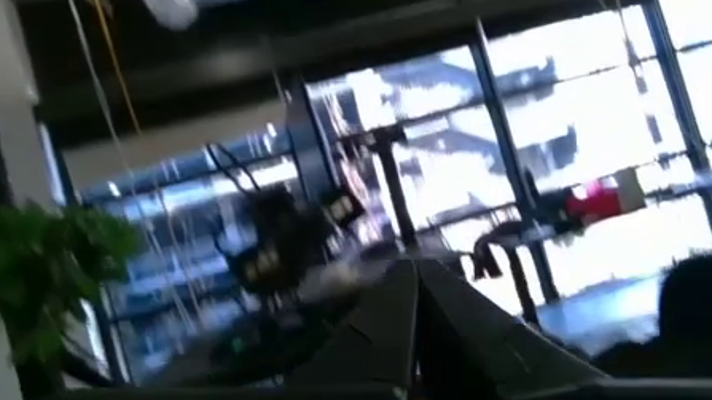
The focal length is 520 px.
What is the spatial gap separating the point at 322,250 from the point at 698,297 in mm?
438

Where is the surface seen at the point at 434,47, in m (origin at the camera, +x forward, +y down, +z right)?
(3.613, -1.081, 0.555)

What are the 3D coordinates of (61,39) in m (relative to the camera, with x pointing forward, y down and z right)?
(3.385, -1.055, -1.930)

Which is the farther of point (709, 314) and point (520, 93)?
point (520, 93)

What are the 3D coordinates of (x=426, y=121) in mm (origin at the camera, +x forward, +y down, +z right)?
(3656, -556, 502)

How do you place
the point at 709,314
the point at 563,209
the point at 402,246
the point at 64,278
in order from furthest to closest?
the point at 563,209, the point at 402,246, the point at 64,278, the point at 709,314

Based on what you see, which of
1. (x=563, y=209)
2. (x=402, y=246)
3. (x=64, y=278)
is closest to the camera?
(x=64, y=278)

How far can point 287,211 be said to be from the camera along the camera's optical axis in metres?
0.669

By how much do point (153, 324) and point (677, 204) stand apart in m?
3.777

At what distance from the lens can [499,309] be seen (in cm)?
7.9

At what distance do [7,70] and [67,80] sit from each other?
0.331 meters

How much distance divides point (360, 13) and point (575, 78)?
1609 millimetres

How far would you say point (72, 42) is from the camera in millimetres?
3388

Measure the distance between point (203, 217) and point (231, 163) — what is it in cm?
41.6

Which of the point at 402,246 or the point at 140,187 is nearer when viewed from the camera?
the point at 402,246

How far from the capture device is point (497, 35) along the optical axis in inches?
141.08

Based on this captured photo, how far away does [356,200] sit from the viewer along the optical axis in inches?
27.70

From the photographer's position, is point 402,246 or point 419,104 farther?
point 419,104

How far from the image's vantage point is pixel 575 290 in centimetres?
359.6

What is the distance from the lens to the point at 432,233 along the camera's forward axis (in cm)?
366.9

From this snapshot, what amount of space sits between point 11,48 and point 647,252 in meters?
4.495

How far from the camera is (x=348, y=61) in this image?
3.592 m

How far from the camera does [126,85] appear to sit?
3402 mm
